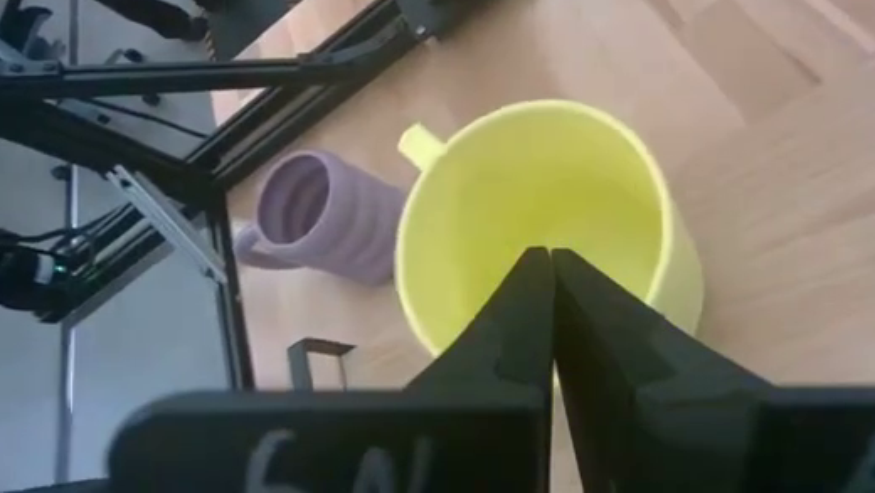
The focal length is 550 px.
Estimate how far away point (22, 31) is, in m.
2.134
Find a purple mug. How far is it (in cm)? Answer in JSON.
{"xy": [327, 214], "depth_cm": 38.9}
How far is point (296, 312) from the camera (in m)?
0.514
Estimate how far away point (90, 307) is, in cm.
66.5
